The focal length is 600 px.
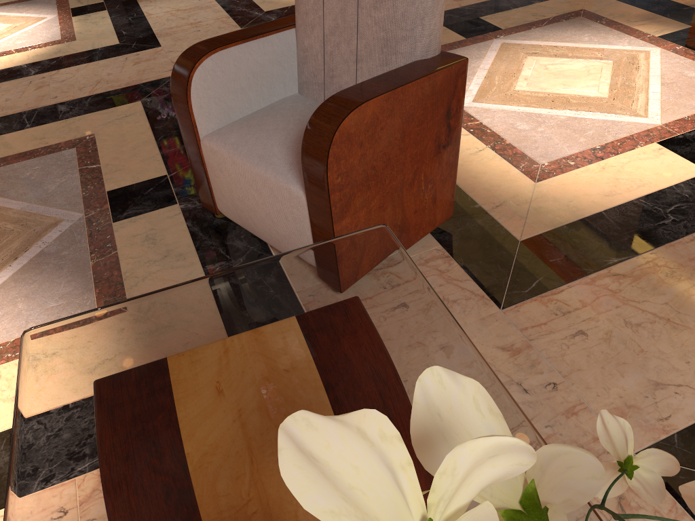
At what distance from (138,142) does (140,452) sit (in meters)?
2.06

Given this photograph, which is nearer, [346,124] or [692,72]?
[346,124]

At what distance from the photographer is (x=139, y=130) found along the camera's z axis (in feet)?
9.13

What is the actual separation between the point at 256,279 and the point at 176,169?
1.47 m

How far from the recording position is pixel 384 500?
0.27m

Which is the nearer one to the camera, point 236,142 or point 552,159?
point 236,142

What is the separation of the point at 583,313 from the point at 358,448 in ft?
5.06

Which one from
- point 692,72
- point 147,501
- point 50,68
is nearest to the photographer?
point 147,501

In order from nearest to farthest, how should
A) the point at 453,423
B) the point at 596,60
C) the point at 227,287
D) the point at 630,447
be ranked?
the point at 453,423 → the point at 630,447 → the point at 227,287 → the point at 596,60

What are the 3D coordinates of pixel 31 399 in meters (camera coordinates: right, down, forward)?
(-0.51, 0.26, 0.97)

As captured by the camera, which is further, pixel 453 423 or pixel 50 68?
pixel 50 68

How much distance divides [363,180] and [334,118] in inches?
8.0

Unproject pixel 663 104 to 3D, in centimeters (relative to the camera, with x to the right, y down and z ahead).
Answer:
(134, -56, 255)

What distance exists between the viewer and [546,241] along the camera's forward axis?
1.92 meters

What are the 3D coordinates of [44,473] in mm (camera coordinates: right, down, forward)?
(-433, 339, 860)

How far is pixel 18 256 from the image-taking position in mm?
2101

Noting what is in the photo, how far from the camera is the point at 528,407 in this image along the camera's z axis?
4.74 feet

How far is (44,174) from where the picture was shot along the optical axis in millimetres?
2536

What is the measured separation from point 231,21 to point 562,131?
2397 millimetres

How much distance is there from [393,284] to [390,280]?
13mm

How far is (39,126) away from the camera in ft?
9.55

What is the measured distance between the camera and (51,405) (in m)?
0.96

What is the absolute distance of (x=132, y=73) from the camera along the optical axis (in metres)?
3.35
